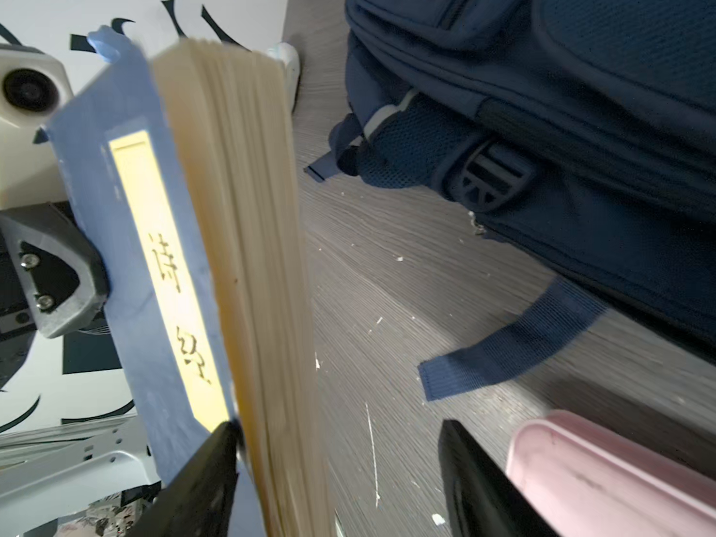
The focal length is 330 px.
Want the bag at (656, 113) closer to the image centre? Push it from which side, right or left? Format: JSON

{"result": "right"}

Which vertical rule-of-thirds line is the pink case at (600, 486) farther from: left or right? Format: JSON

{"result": "left"}

